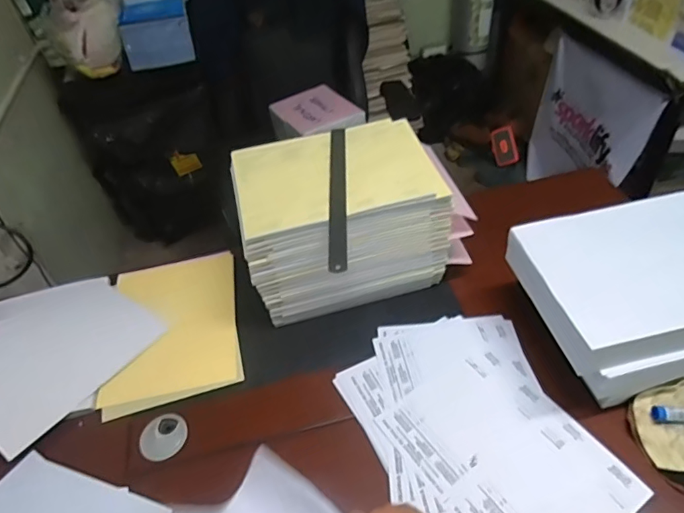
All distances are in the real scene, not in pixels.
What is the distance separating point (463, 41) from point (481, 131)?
1.532ft

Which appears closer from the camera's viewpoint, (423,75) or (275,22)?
(275,22)

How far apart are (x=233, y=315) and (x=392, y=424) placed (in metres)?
0.33

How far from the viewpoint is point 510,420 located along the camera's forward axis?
0.67 m

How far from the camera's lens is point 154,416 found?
2.387 feet

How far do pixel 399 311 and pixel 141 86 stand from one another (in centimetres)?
130.2

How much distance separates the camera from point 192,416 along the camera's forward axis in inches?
28.84

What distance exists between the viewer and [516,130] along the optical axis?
2.17 metres

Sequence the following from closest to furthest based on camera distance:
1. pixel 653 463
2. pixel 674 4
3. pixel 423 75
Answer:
pixel 653 463
pixel 674 4
pixel 423 75

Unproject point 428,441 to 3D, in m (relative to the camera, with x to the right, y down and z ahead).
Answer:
(0.117, 0.251, 0.658)

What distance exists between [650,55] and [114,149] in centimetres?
183.7

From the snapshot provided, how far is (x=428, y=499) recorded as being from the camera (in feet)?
1.99

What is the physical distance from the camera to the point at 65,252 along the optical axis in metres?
1.56

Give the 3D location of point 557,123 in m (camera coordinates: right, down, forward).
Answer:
(0.848, -0.525, 1.916)

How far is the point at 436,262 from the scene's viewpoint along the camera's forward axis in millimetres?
805

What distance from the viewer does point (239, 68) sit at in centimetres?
171.6

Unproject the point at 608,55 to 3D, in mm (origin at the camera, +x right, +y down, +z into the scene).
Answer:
(858, -647, 1568)

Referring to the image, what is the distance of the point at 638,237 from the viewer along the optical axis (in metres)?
0.71

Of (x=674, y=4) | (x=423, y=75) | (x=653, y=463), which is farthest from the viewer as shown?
(x=423, y=75)

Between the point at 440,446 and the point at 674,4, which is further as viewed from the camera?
the point at 674,4

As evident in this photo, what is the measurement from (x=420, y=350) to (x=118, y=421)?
1.530 feet

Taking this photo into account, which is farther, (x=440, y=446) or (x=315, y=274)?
(x=315, y=274)

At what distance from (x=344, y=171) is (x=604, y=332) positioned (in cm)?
45.1
